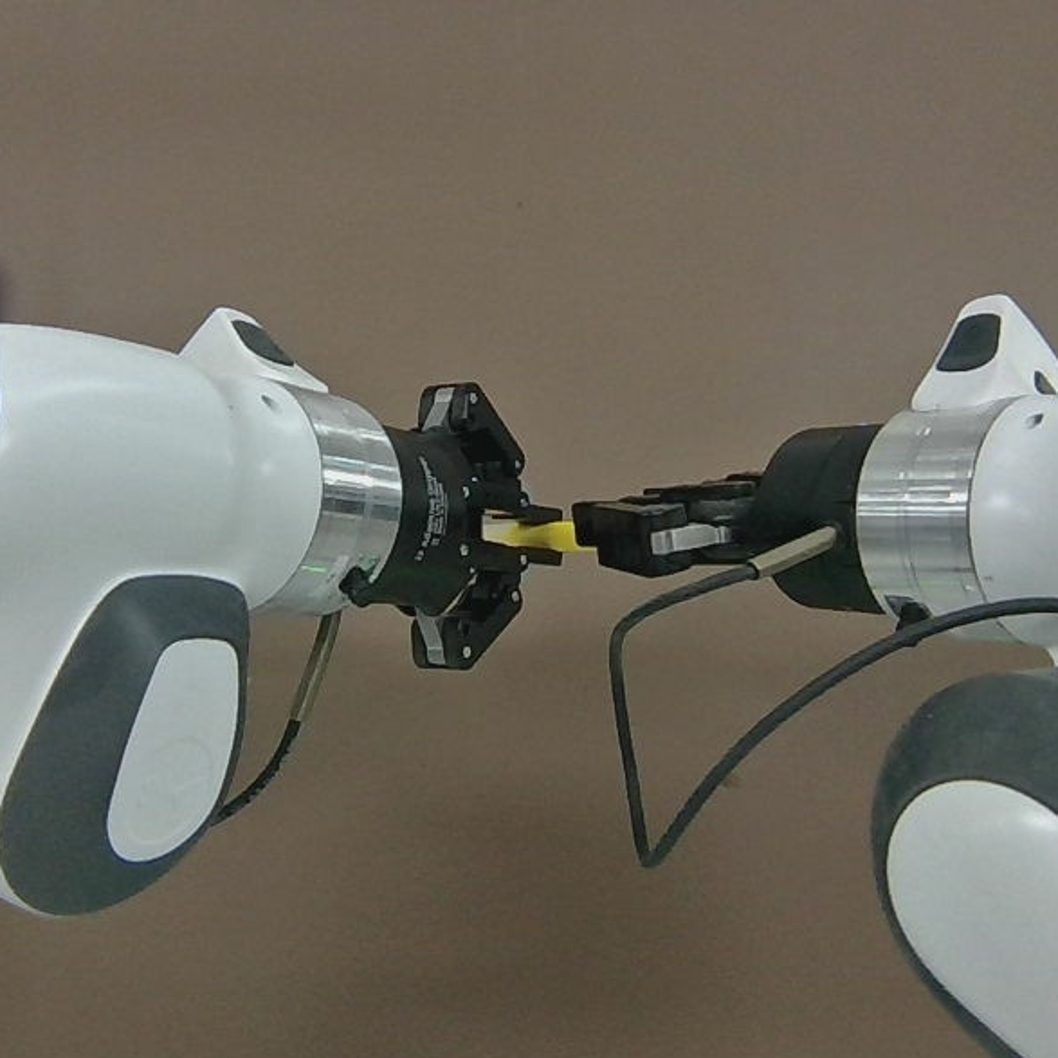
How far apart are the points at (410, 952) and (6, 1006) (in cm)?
26.8
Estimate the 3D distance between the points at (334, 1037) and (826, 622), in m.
0.43
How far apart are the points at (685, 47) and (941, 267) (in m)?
0.25
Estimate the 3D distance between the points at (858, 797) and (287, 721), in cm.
39.7
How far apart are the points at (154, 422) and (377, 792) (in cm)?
53.6
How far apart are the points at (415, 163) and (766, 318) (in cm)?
28.3
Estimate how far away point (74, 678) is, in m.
0.36
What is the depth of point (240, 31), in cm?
92.6
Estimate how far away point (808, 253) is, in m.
0.90
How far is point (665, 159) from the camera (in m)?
0.92
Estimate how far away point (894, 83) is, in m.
0.93
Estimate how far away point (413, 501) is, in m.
0.49
